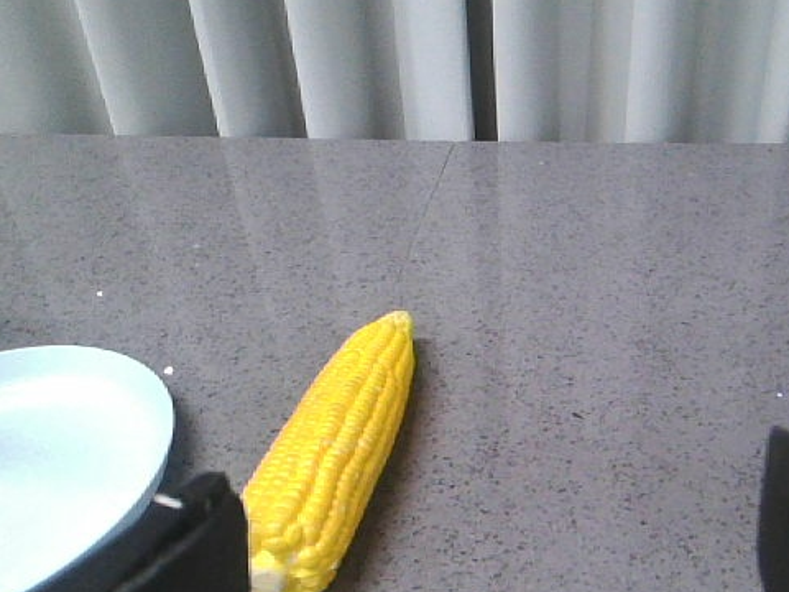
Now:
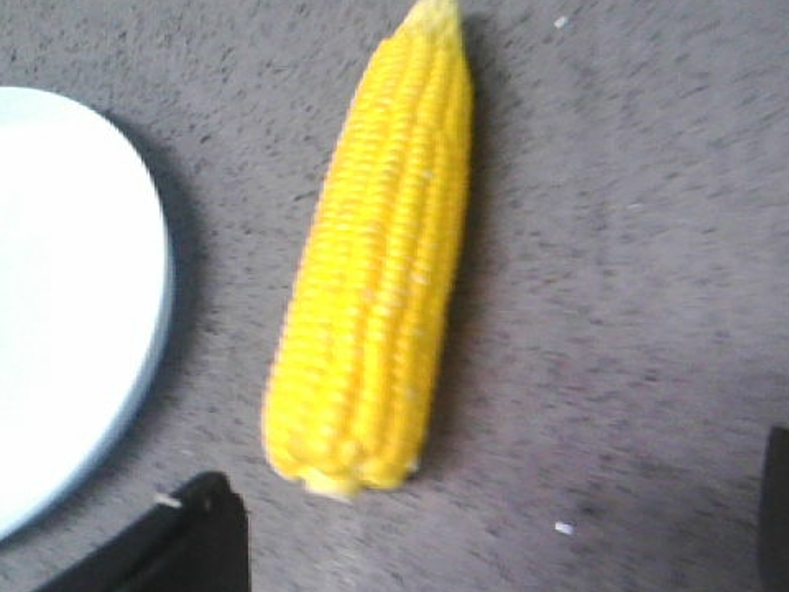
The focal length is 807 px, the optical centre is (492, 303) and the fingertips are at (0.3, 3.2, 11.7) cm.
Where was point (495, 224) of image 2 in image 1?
[418, 451]
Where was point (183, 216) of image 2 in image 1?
[181, 437]
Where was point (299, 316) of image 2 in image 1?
[275, 453]
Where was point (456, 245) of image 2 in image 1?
[391, 439]
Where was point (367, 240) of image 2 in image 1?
[332, 412]
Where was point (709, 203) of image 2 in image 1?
[570, 445]
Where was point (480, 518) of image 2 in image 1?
out of view
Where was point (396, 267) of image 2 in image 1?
[349, 431]
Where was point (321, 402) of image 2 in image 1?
[280, 496]
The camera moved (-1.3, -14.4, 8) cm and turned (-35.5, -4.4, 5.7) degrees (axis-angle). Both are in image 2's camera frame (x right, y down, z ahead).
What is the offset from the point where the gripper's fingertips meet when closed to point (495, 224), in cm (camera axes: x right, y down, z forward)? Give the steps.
Same point in image 1: (418, 451)
Lens distortion: small
Corrected for the turn = (418, 451) rotated by (35.5, 4.4, -5.7) degrees = (468, -70)
Shift in y = -70 - 224 = -294 px
Pixels from centre = -70 - 303 = -373 px
Depth = (focal length * move down - pixels from centre * move ahead) / shift = (807 * (-14.4) - (-373) * 8) / (-294) = (-11620.8 - (-2984)) / (-294) = -8636.8 / (-294) = 29.4 cm
Right of the camera = (x - centre x) * depth / focal length = (495 - 492) * 29.4 / 807 = 0.1 cm
Down from the camera = (y - centre y) * depth / focal length = (224 - 303) * 29.4 / 807 = -2.9 cm
From the fingertips = (right, down, depth) - fingertips = (0.1, -2.9, 29.4) - (0.3, 3.2, 11.7) = (-0.2, -6.1, 17.7) cm
Between the fingers? no
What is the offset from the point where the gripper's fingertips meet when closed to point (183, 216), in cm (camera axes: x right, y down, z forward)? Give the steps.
Same point in image 1: (181, 437)
Lens distortion: small
Corrected for the turn = (181, 437) rotated by (35.5, 4.4, -5.7) degrees = (218, -56)
Shift in y = -56 - 216 = -272 px
Pixels from centre = -56 - 303 = -359 px
Depth = (focal length * move down - pixels from centre * move ahead) / shift = (807 * (-14.4) - (-359) * 8) / (-272) = (-11620.8 - (-2872)) / (-272) = -8748.8 / (-272) = 32.2 cm
Right of the camera = (x - centre x) * depth / focal length = (183 - 492) * 32.2 / 807 = -12.3 cm
Down from the camera = (y - centre y) * depth / focal length = (216 - 303) * 32.2 / 807 = -3.5 cm
From the fingertips = (right, down, depth) - fingertips = (-12.3, -3.5, 32.2) - (0.3, 3.2, 11.7) = (-12.6, -6.7, 20.5) cm
Between the fingers? no
